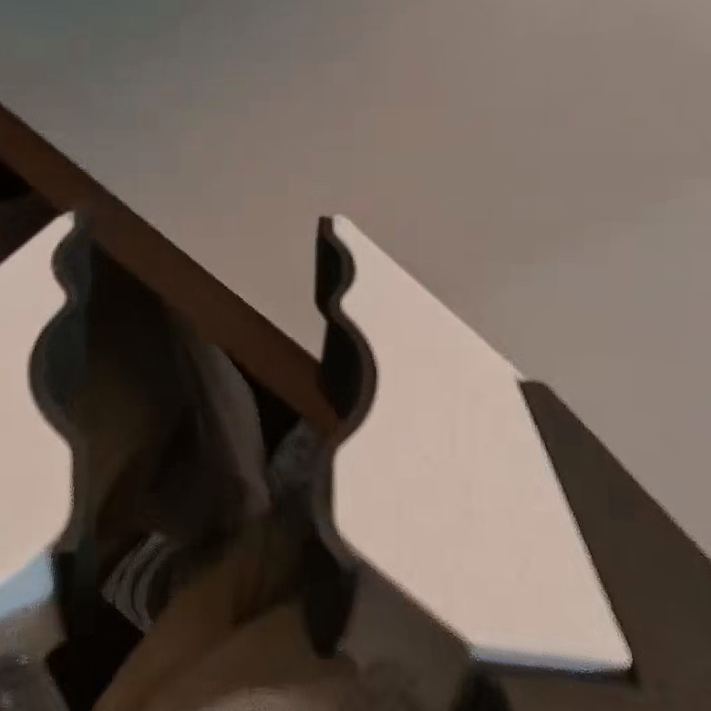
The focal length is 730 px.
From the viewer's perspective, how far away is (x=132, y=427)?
0.314 metres

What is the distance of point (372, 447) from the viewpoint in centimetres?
8.5

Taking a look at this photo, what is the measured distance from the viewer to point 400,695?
64mm

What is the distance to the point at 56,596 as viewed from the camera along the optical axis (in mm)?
69

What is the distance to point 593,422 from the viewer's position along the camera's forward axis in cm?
19.7

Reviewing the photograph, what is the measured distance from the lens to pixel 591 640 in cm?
7.2

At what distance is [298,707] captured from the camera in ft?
0.772

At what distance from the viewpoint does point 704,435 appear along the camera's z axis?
203mm

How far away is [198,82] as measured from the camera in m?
0.225
